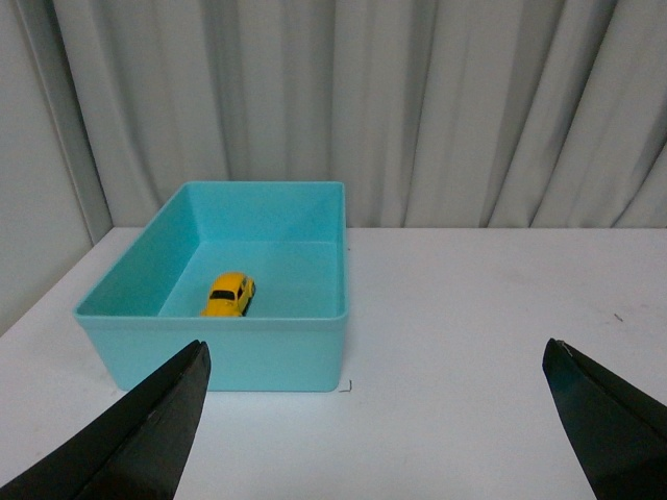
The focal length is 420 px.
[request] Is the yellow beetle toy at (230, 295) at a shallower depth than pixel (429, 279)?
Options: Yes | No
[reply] Yes
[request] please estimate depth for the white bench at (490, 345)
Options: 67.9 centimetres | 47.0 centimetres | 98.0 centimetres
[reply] 47.0 centimetres
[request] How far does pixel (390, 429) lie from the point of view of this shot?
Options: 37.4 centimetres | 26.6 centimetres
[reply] 37.4 centimetres
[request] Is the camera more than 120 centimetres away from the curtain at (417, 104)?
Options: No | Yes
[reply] No
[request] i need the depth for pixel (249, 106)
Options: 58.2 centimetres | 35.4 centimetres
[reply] 58.2 centimetres
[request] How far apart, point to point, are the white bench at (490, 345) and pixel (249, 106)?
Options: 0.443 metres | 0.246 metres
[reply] 0.443 metres
